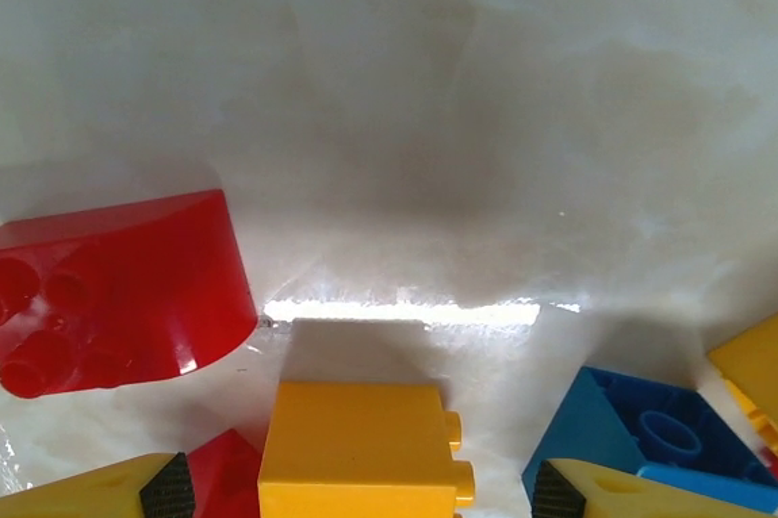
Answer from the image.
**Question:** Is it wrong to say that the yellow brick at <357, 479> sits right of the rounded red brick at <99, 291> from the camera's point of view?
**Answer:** no

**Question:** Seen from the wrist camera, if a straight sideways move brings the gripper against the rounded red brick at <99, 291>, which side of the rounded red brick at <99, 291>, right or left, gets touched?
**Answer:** right

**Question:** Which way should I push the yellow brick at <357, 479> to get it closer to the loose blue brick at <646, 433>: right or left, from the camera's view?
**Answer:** right

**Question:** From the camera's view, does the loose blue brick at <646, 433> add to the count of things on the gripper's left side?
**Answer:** no

